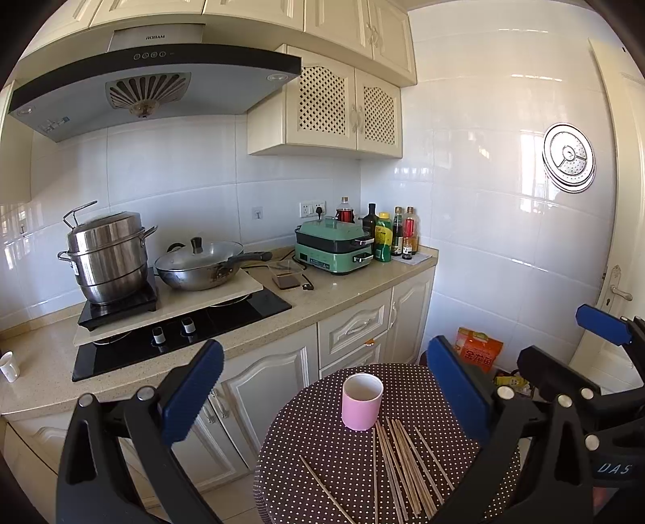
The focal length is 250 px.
Is the camera closer to the brown polka-dot cloth @ x=314, y=456 than to the point at x=475, y=317? Answer: Yes.
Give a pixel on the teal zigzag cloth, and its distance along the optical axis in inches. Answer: No teal zigzag cloth in view, so I can't say.
From the point at x=391, y=296, how far is the orange bag @ x=477, y=348? Tell me briefly. Answer: Close to 23.9 inches.
what is distance of the pink cup to the camera
Tell me briefly. Answer: Around 16.5 inches.
I'd like to know the distance between the point at x=237, y=91 and the point at x=506, y=235. Tell me briefly. Answer: ~50.1 inches
Tell me the distance from the viewpoint to the point at x=383, y=271. Tell me briefly. Answer: It's about 42.6 inches away.
